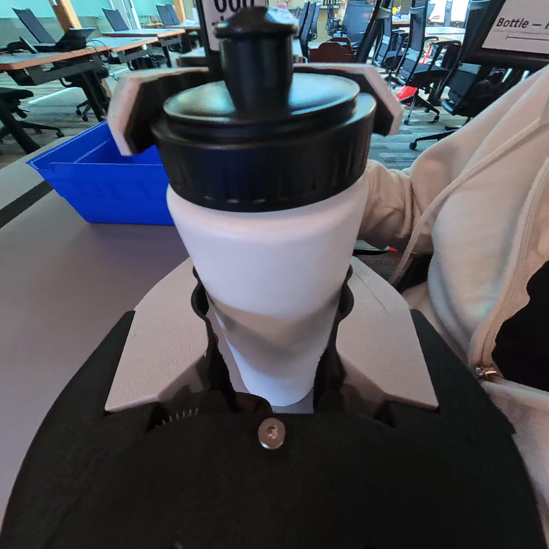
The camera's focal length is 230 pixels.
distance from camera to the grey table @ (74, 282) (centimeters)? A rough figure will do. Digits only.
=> 29
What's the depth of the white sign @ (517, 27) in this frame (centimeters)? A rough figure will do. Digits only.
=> 43
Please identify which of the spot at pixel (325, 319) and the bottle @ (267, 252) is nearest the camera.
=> bottle @ (267, 252)
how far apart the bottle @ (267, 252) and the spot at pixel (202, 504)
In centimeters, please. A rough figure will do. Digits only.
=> 5
